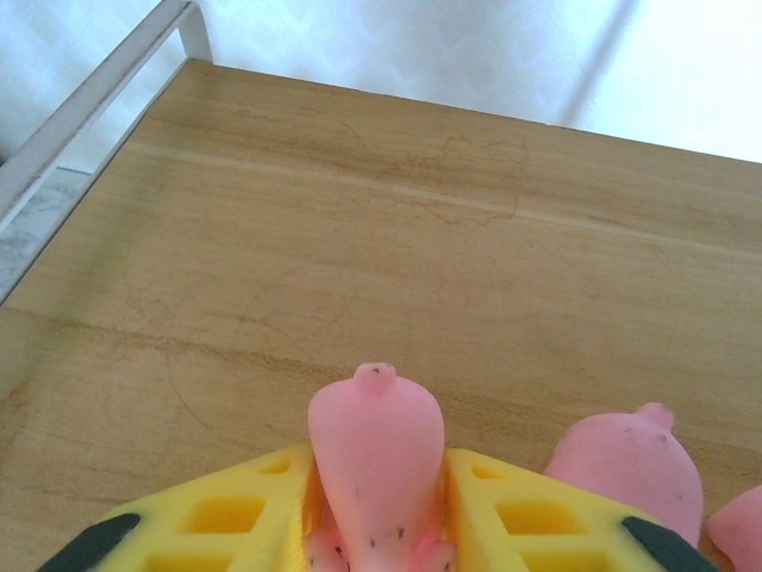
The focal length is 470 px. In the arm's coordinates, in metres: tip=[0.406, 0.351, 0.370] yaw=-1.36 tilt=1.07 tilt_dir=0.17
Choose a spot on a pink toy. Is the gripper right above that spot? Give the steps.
Pink toy: pixel (375, 435)
Going straight down, the gripper lands at: (383, 470)
Error right in the picture ≈ -0.003 m
Error up in the picture ≈ 0.002 m
Picture right, in the arm's axes = (cos(yaw), sin(yaw)) = (cos(-1.36), sin(-1.36)) = (0.209, -0.978)
Picture up, in the arm's axes = (-sin(yaw), cos(yaw)) = (0.978, 0.209)
Move = error right × picture right + error up × picture up = -0.003 × (0.209, -0.978) + 0.002 × (0.978, 0.209) = (0.001, 0.003) m
Goal = tip + move = (0.406, 0.351) + (0.001, 0.003) = (0.407, 0.354) m
Length of the move = √(0.001² + 0.003²) = 0.003 m
Lined up (within 0.02 m)? 0.003 < 0.02, so yes
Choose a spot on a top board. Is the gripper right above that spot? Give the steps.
Top board: pixel (357, 215)
Going straight down, the gripper lands at: (383, 470)
Error right in the picture ≈ -0.008 m
Error up in the picture ≈ 0.086 m
Picture right, in the arm's axes = (cos(yaw), sin(yaw)) = (cos(-1.36), sin(-1.36)) = (0.209, -0.978)
Picture up, in the arm's axes = (-sin(yaw), cos(yaw)) = (0.978, 0.209)
Move = error right × picture right + error up × picture up = -0.008 × (0.209, -0.978) + 0.086 × (0.978, 0.209) = (0.082, 0.026) m
Goal = tip + move = (0.406, 0.351) + (0.082, 0.026) = (0.488, 0.377) m
Length of the move = √(0.082² + 0.026²) = 0.086 m
Lined up (within 0.02 m)? 0.086 ≥ 0.02, so no
